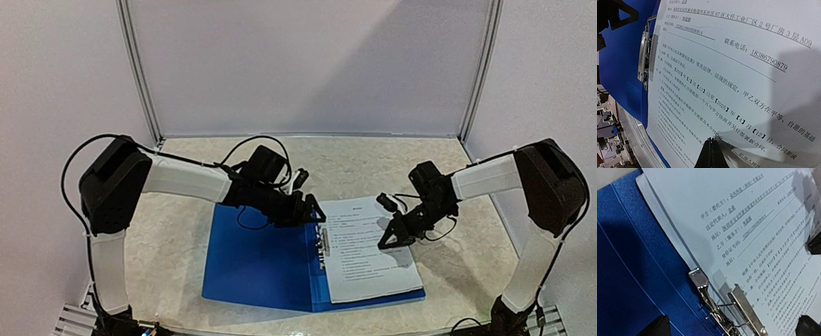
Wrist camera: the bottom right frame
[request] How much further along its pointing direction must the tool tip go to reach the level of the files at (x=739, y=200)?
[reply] Estimated 9.5 cm.
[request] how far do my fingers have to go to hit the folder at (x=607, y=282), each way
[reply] 7.5 cm to the left, 2.0 cm up and 0.8 cm forward in the hand's frame.
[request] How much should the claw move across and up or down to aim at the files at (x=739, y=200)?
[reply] Shift 0.5 cm to the right and 4.3 cm up.
